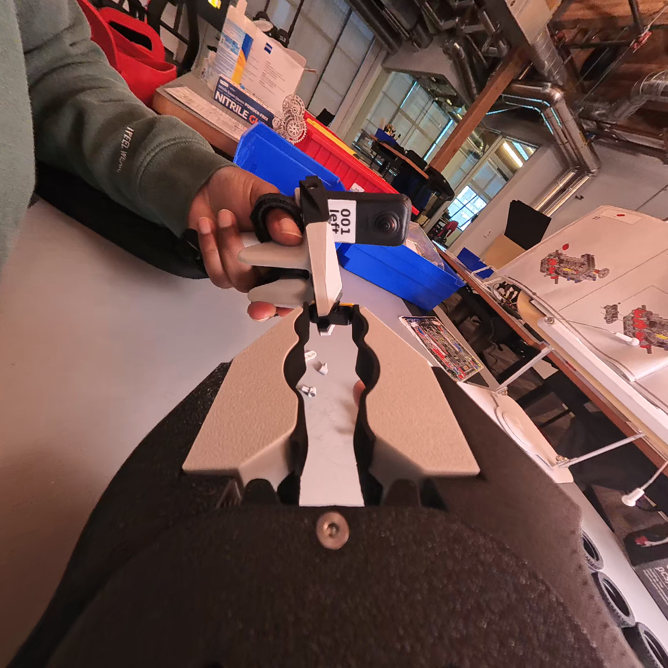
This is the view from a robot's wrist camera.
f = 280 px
- Out of the point at <614, 454> and the point at <556, 157>, which one is the farther away?
= point at <556, 157>
- whats closer to the camera the point at <581, 51> or the point at <232, 145>
= point at <232, 145>
- Which of the point at <287, 117> and the point at <246, 63> is the camera farther from?
= point at <246, 63>
- How distant is the point at <614, 454> from the point at <232, 145> in metres? Just the number.
= 2.05
- Along the viewing direction, how far away is the point at <597, 0> in metres? Just the number.
= 2.91
- Give me the direct distance from the point at <287, 117> to the point at <556, 157>. (Unit: metres) Just the number.
= 5.53
